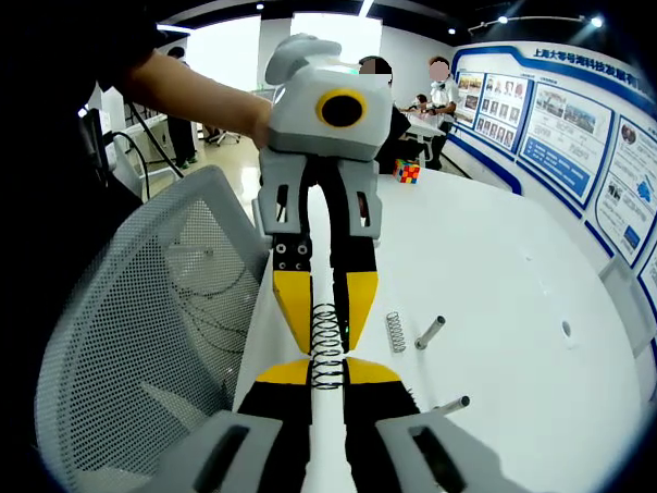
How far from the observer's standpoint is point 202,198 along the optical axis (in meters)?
0.259

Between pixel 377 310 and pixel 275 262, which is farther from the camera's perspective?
pixel 377 310

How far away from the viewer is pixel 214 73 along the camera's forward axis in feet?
10.716

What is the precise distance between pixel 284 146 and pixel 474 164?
149.82 inches

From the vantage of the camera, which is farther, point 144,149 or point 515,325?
point 144,149

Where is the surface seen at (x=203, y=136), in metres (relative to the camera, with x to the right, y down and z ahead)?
(-2.364, -2.104, 3.545)

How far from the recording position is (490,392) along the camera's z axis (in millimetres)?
193

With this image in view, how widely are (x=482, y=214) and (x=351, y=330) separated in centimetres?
62.2

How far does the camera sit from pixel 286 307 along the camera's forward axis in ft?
0.390

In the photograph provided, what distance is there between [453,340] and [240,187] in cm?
227.4

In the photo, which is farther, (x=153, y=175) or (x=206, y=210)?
(x=153, y=175)

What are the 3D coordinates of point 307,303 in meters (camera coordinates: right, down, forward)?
(-0.011, 0.030, 0.121)

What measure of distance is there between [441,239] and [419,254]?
0.084m

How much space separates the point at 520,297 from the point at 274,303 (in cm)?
44.0

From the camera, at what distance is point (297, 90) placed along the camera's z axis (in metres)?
0.100

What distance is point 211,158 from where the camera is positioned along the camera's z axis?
283.0 centimetres

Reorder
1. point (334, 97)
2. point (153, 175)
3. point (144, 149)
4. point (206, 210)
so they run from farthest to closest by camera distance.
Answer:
point (144, 149), point (153, 175), point (206, 210), point (334, 97)

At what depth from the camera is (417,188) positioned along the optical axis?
610 millimetres

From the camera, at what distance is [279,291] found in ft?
0.395

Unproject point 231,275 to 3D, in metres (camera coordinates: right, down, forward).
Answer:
(-0.139, 0.041, 0.306)

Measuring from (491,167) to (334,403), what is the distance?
3496 mm

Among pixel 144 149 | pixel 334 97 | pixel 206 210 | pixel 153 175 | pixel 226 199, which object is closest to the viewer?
pixel 334 97

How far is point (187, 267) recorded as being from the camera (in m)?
0.240
